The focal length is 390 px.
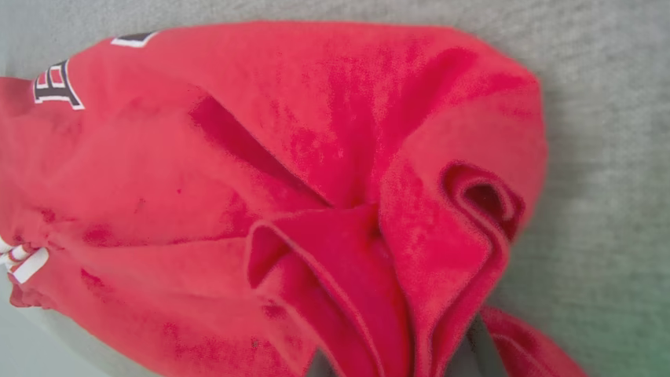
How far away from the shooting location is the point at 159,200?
166 millimetres

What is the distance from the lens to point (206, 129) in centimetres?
13.8

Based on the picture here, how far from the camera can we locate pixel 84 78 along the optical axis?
187mm

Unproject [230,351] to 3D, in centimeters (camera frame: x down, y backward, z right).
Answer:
(6.3, -15.1, -4.0)

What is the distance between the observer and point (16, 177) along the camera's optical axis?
259mm

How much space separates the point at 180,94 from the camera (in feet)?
0.492

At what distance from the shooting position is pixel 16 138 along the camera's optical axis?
253mm

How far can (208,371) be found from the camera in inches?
6.15

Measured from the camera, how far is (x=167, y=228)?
16.5 cm

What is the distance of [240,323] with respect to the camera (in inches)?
5.86
